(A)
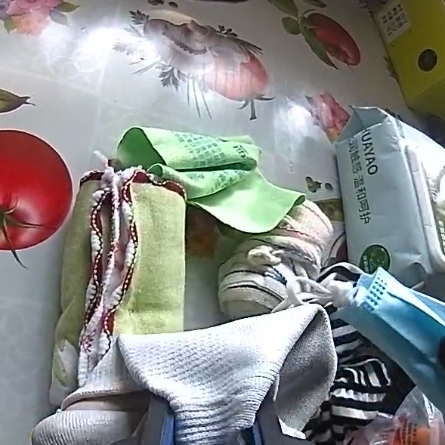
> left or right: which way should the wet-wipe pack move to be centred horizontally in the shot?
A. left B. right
A
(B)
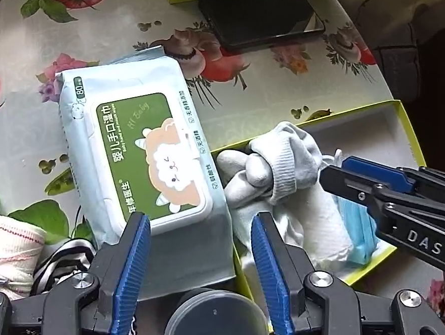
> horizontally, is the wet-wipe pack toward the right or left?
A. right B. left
B
